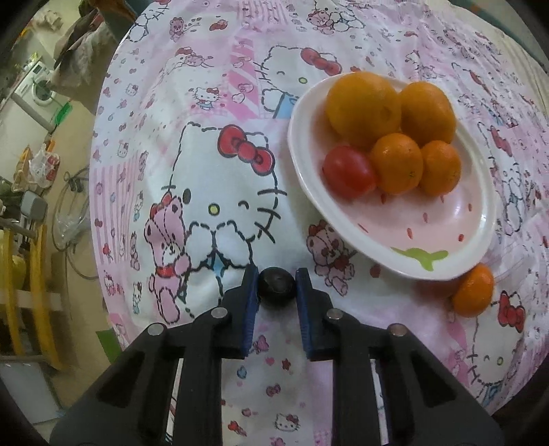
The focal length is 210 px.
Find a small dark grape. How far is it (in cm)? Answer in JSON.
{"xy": [276, 285], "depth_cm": 11.0}
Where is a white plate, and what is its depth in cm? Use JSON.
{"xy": [455, 219], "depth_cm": 13.1}
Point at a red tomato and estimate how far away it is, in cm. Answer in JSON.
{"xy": [348, 172], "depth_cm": 12.4}
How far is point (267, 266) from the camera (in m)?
0.126
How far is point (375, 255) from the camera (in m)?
0.105
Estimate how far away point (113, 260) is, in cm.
16.4
